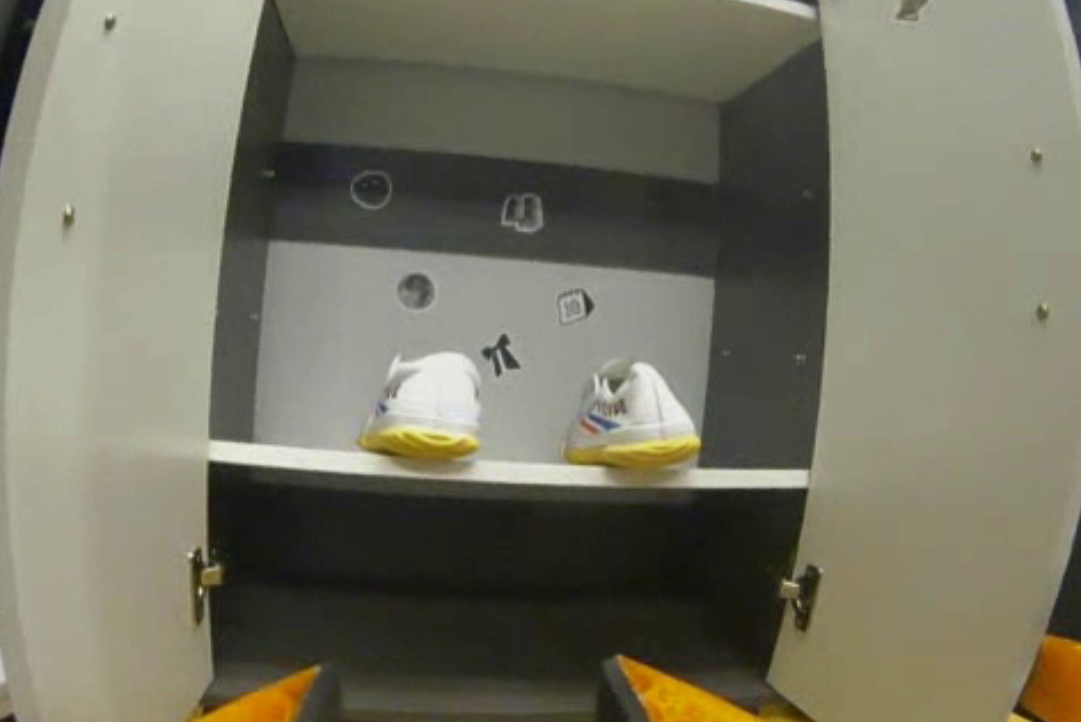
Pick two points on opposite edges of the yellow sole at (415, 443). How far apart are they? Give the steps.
Actual span ≈ 7.9 cm
Opposite edges: (360, 443), (477, 443)
Span in the image = 477 − 360 = 117 px
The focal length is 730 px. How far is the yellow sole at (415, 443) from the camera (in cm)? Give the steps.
Distance from the camera = focal length × actual span ÷ span in the image = 730 × 7.9 ÷ 117 = 49.3 cm
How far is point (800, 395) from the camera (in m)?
0.55
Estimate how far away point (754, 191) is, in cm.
67.5
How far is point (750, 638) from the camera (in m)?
0.54
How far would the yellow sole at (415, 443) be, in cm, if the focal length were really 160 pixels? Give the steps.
Distance from the camera = focal length × actual span ÷ span in the image = 160 × 7.9 ÷ 117 = 10.8 cm
